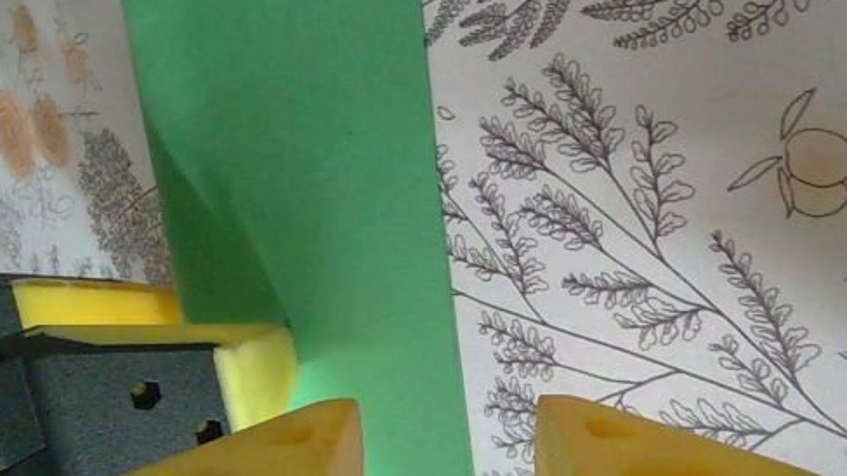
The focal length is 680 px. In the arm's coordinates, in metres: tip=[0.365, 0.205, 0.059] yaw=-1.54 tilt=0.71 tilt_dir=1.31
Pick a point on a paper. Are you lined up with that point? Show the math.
Paper: pixel (316, 155)
Spot straight below the gripper: (601, 312)
Error right in the image ≈ -0.075 m
Error up in the image ≈ 0.020 m
Image right, in the arm's axes = (cos(yaw), sin(yaw)) = (cos(-1.54), sin(-1.54)) = (0.031, -1.000)
Image up, in the arm's axes = (-sin(yaw), cos(yaw)) = (1.000, 0.031)
Move = error right × image right + error up × image up = -0.075 × (0.031, -1.000) + 0.020 × (1.000, 0.031) = (0.018, 0.076) m
Goal = tip + move = (0.365, 0.205) + (0.018, 0.076) = (0.383, 0.281) m
Length of the move = √(0.018² + 0.076²) = 0.078 m
Lined up (within 0.02 m)? 0.078 ≥ 0.02, so no
